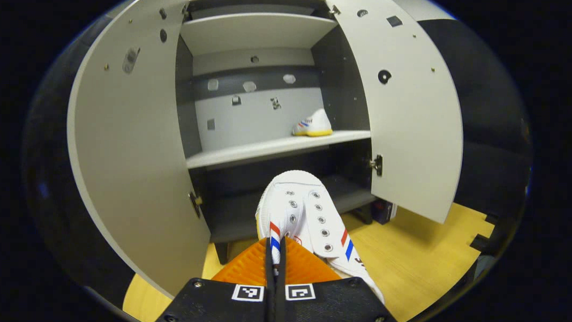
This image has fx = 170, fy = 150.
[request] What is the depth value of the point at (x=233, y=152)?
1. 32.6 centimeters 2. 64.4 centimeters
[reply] 1. 32.6 centimeters
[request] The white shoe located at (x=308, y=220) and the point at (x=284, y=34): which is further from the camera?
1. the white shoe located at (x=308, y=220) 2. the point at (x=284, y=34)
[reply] 2. the point at (x=284, y=34)
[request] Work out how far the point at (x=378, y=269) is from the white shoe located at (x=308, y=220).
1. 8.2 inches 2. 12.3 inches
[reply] 2. 12.3 inches
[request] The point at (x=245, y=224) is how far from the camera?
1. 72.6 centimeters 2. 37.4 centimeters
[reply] 2. 37.4 centimeters
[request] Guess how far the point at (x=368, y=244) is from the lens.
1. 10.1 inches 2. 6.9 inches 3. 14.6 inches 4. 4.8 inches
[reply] 3. 14.6 inches
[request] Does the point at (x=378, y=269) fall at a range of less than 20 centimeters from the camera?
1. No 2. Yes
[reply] 1. No
